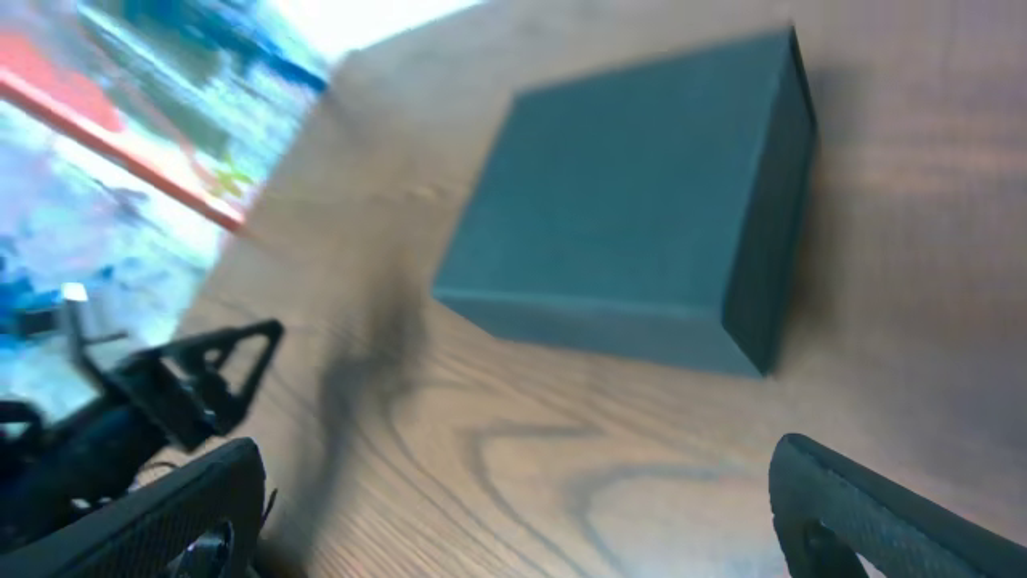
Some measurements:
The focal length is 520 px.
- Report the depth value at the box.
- Estimated at 10.7 inches.
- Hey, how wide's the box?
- The box: about 8.2 inches.
